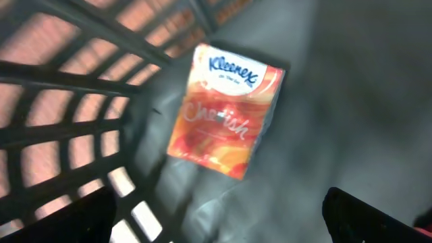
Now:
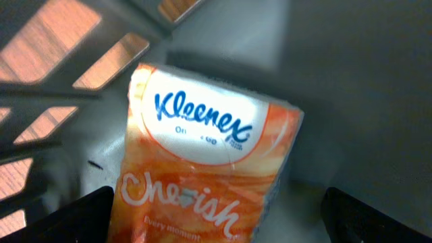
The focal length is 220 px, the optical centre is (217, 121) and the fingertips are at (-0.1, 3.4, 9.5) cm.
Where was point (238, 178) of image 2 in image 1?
[249, 105]
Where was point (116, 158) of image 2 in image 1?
[170, 107]
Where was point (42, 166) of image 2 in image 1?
[129, 107]
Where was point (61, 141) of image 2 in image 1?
[143, 92]
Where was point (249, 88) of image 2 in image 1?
[256, 59]
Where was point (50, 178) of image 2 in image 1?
[131, 116]
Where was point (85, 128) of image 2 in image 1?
[155, 86]
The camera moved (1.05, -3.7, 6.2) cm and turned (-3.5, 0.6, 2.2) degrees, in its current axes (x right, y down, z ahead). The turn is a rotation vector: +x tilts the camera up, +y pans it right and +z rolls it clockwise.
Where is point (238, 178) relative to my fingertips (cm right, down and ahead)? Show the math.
Same point in image 1: (249, 105)
Lens distortion: small
With the camera's turn undone = (249, 105) rotated by (3.5, -0.6, -2.2) degrees = (246, 90)
Disparity in y = 90 - 178 = -88 px
Pixels from centre = 90 - 121 = -31 px
Depth = (focal length * move down - pixels from centre * move ahead) / disparity = (220 * (-3.7) - (-31) * 6.2) / (-88) = (-814 - (-192.2)) / (-88) = -621.8 / (-88) = 7.1 cm
Right of the camera = (x - centre x) * depth / focal length = (238 - 217) * 7.1 / 220 = 0.7 cm
Down from the camera = (y - centre y) * depth / focal length = (178 - 121) * 7.1 / 220 = 1.8 cm
Offset = (right, down, depth) - fingertips = (0.7, 1.8, 7.1) - (-0.1, 3.4, 9.5) = (0.8, -1.6, -2.4) cm
Between the fingers? no
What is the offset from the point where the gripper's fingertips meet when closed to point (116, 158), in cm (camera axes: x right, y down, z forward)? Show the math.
Same point in image 1: (170, 107)
Lens distortion: small
With the camera's turn undone = (170, 107) rotated by (3.5, -0.6, -2.2) degrees = (167, 95)
Disparity in y = 95 - 158 = -63 px
Pixels from centre = 95 - 121 = -26 px
Depth = (focal length * move down - pixels from centre * move ahead) / disparity = (220 * (-3.7) - (-26) * 6.2) / (-63) = (-814 - (-161.2)) / (-63) = -652.8 / (-63) = 10.4 cm
Right of the camera = (x - centre x) * depth / focal length = (116 - 217) * 10.4 / 220 = -4.8 cm
Down from the camera = (y - centre y) * depth / focal length = (158 - 121) * 10.4 / 220 = 1.7 cm
Offset = (right, down, depth) - fingertips = (-4.8, 1.7, 10.4) - (-0.1, 3.4, 9.5) = (-4.7, -1.7, 0.9) cm
Between the fingers? maybe
